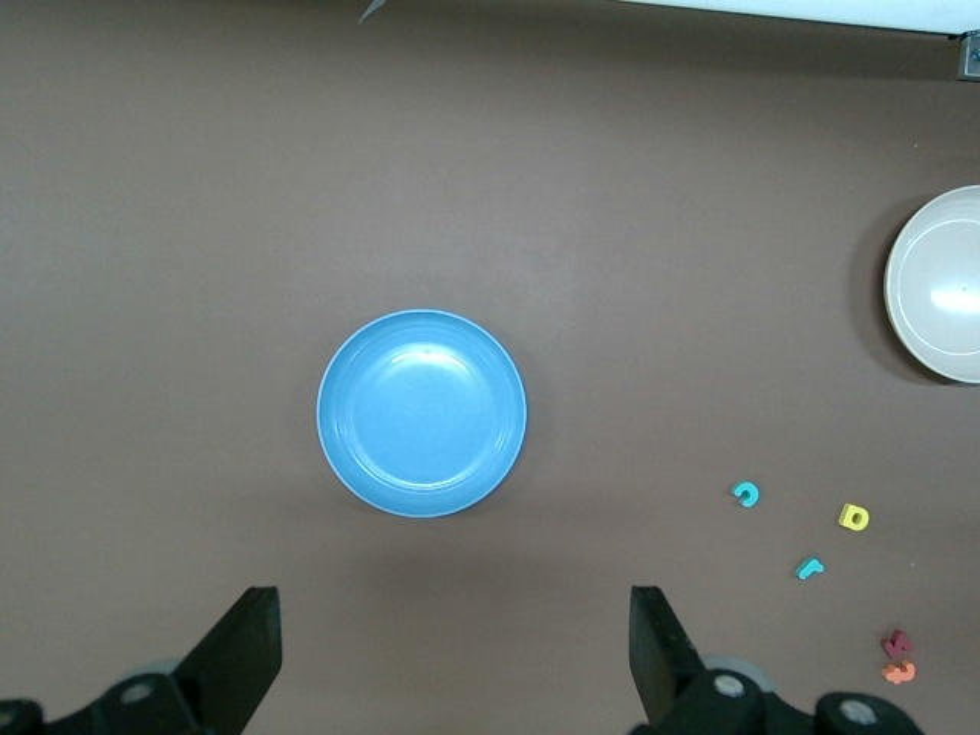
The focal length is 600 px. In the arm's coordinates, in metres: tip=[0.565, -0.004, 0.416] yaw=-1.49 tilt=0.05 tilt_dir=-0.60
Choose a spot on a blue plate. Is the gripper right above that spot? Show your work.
Blue plate: pixel (420, 405)
Where the gripper would land: (470, 418)
Gap right in the picture ≈ -0.049 m
Gap up in the picture ≈ 0.015 m
Picture right, in the arm's axes = (cos(yaw), sin(yaw)) = (cos(-1.49), sin(-1.49)) = (0.081, -0.997)
Picture up, in the arm's axes = (-sin(yaw), cos(yaw)) = (0.997, 0.081)
Move = gap right · picture right + gap up · picture up = -0.049 · (0.081, -0.997) + 0.015 · (0.997, 0.081) = (0.011, 0.050) m
New position = tip + move = (0.565, -0.004) + (0.011, 0.050) = (0.576, 0.046) m
Distance to move = √(0.011² + 0.050²) = 0.051 m
Lined up (within 0.02 m)? 0.051 ≥ 0.02, so no
